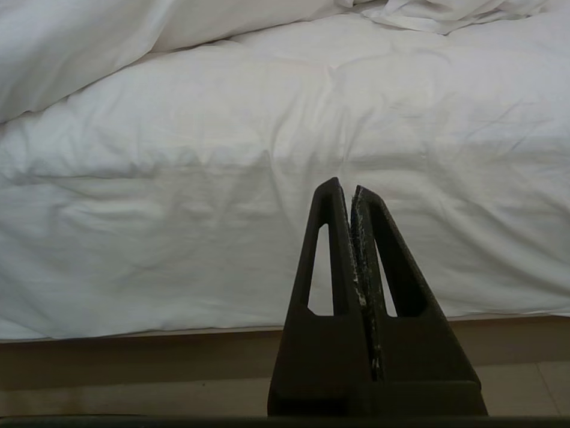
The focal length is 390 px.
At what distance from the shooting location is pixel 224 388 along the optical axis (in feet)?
2.158

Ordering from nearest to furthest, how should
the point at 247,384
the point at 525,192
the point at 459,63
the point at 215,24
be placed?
the point at 525,192, the point at 459,63, the point at 215,24, the point at 247,384

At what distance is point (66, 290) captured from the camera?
45.5cm

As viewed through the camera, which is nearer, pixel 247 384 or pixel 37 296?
pixel 37 296

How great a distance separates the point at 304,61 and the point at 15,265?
0.376 meters

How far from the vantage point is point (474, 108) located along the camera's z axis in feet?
1.126

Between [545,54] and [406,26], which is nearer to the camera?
[545,54]

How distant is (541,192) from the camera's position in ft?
1.141

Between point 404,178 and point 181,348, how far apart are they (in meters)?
0.520

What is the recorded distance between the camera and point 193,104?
15.11 inches

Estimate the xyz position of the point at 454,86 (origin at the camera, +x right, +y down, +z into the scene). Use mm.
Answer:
(160, -121, 358)

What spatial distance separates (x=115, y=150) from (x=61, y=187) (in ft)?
0.218

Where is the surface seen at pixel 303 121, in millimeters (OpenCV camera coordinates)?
(17, -86, 365)

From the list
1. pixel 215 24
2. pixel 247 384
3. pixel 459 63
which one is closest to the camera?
pixel 459 63

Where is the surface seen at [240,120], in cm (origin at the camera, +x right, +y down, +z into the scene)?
(-4.1, -8.7, 37.1)

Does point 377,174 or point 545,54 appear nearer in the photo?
point 377,174

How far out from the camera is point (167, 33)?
16.84 inches

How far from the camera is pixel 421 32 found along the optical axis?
485 mm

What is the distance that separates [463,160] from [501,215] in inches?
2.75

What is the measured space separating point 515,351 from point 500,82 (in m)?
0.452

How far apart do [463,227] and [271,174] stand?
7.61 inches

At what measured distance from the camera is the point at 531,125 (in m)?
0.337

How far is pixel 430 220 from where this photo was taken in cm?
37.0
